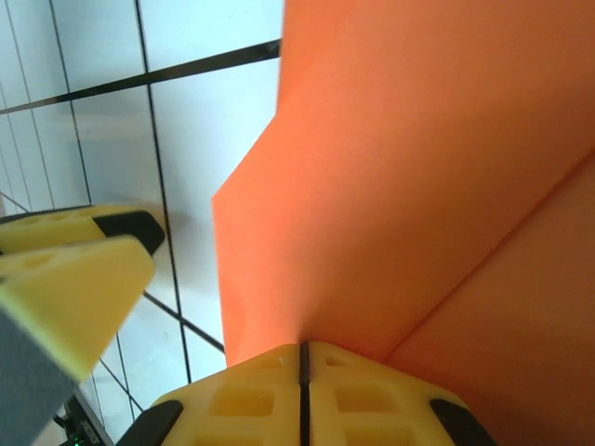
Question: Depth-wise, point 151,41 or the orange paper at 400,177: which comes first?
Answer: The orange paper at 400,177, I think.

Question: Estimate the camera's range to point 108,49. (Unit: inches)
Answer: Its depth is about 6.0 inches.

Question: how much behind point 399,60 is point 79,183
(Unit: inches)
Answer: Around 6.4 inches, I think.

